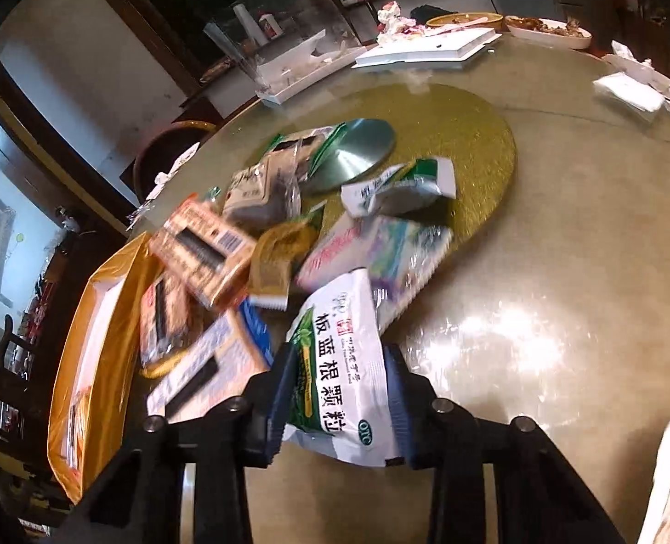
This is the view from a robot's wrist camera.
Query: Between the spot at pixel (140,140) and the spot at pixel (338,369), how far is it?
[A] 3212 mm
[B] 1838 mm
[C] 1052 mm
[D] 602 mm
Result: [B]
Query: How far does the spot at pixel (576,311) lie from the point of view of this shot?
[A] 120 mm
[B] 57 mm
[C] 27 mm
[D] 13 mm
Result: [A]
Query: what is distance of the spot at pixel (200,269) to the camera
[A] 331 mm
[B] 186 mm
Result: [B]
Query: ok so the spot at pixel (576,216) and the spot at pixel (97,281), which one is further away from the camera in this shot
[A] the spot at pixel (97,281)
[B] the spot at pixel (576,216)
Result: [A]
